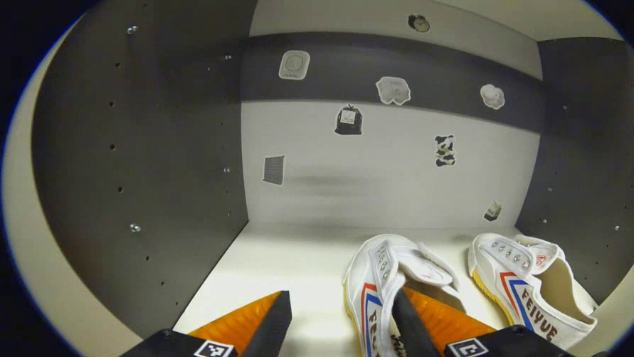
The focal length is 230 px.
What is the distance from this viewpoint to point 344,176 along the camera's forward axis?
0.34 metres

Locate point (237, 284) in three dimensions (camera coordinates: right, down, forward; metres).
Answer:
(-0.098, 0.139, 0.231)

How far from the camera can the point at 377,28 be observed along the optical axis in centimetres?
25.0

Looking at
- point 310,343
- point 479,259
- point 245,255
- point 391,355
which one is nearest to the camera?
point 391,355

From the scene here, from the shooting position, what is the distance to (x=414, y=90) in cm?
27.2

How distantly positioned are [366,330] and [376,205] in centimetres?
24.5

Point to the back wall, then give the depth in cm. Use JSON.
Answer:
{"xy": [383, 166], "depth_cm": 32.3}

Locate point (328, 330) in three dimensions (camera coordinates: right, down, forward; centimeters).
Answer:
(0.7, 16.0, 16.9)

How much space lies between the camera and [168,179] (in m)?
0.18

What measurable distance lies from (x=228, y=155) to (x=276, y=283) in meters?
0.20

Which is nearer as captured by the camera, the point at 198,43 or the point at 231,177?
the point at 198,43

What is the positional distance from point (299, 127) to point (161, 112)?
0.636ft

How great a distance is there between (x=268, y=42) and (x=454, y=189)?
15.39 inches

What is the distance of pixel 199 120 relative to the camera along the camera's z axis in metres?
0.22

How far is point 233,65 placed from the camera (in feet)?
0.88

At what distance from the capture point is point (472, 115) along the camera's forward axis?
0.27 m

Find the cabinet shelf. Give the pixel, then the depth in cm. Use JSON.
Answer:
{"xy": [284, 266], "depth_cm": 27.3}

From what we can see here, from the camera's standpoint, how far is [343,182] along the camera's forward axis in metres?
0.34

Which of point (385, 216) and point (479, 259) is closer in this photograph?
point (479, 259)
